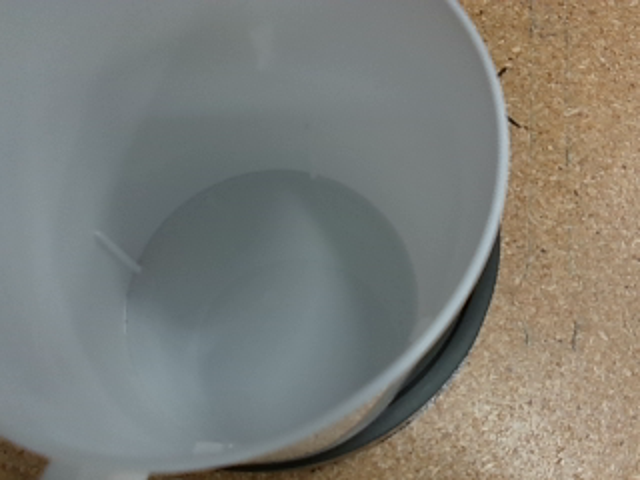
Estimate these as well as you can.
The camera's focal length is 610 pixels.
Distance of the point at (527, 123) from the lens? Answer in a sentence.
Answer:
From the lens, the point at (527, 123) is about 19.8 centimeters away.
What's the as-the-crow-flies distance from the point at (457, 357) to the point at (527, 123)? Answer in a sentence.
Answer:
The point at (527, 123) lies at a distance from the point at (457, 357) of about 9.0 centimeters.
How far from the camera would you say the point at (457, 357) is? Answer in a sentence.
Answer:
From the look of it, the point at (457, 357) is 14.5 centimeters from the camera.
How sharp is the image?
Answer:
Somewhat soft and blurry.
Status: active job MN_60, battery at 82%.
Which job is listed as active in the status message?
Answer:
MN_60
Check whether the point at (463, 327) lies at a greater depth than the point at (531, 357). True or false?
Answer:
false
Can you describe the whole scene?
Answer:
A large, pale, translucent round container fills most of the view, seen from above with its rim open. A dark curved edge shows beneath or behind it at the lower right. The surface around it is tan and speckled, like particle board, with a few small dark marks.
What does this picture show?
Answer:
It shows a view down into a translucent whitish plastic container with something dark and curved beside its base, on a speckled tan surface.
